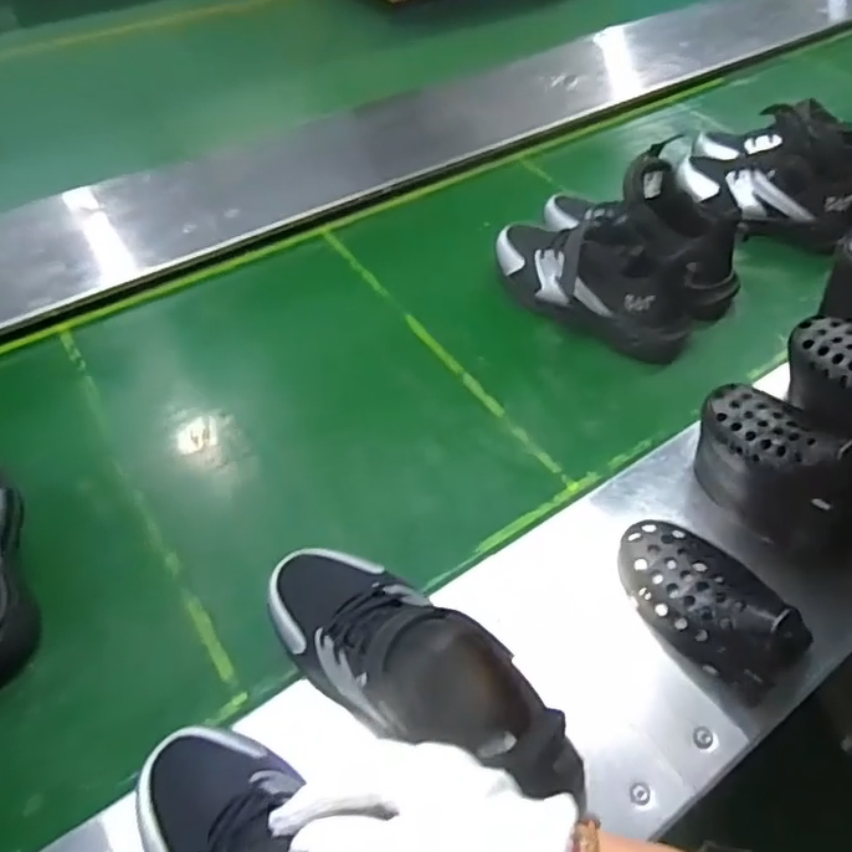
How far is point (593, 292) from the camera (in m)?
0.758
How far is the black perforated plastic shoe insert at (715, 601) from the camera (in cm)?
55.5
